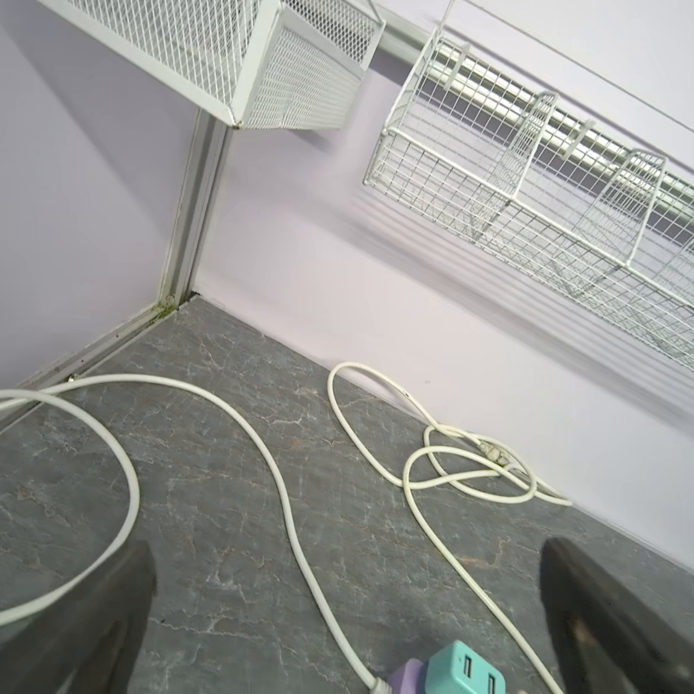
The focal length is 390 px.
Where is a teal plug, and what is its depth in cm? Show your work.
Position in the image: (468, 669)
Endpoints: (424, 667), (494, 667)
Size in pixels = 494 - 424 = 70 px
Actual size ≈ 4.7 cm
Distance = focal length · actual size / size in pixels = 390 · 4.7 / 70 = 26.2 cm
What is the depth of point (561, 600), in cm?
8.5
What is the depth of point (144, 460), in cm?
35.5
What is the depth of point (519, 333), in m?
0.539
